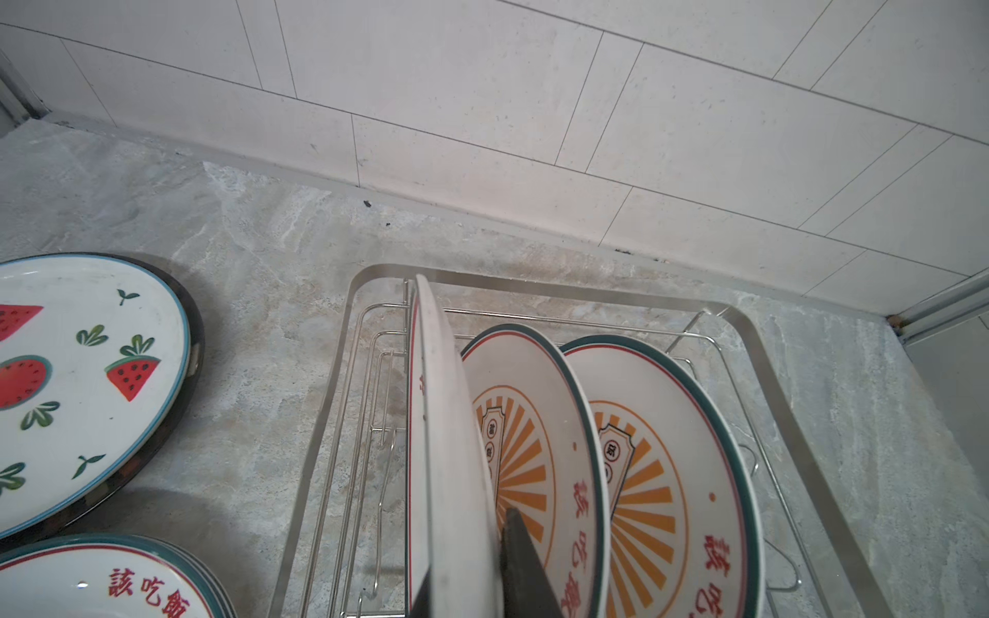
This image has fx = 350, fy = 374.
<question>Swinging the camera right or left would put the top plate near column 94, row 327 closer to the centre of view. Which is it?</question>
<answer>left</answer>
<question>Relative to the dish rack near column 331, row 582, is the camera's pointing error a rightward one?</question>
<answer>yes</answer>
